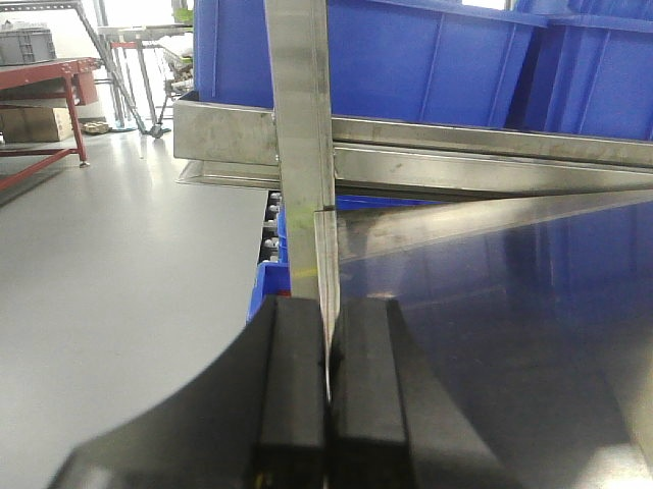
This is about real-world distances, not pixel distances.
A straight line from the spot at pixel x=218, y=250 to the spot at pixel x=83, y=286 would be 527 millimeters long.
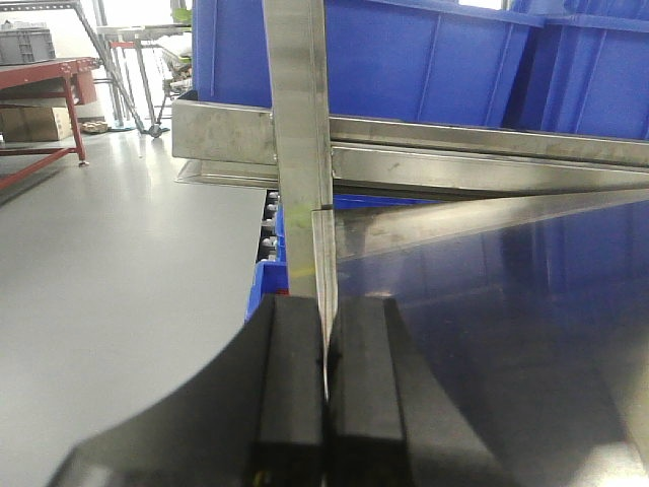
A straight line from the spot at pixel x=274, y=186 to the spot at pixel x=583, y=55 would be 420 millimeters long.
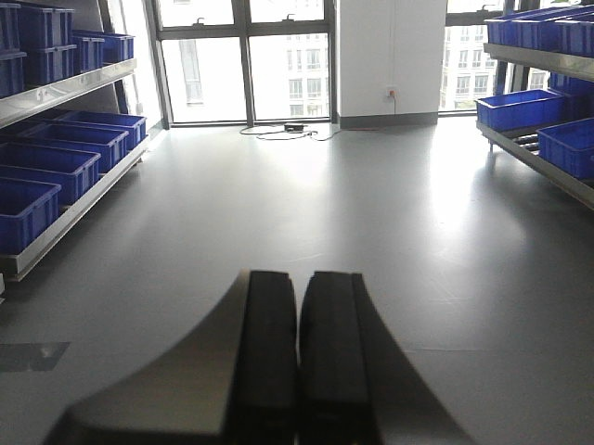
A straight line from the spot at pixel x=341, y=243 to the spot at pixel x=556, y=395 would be 1050 millimeters long.
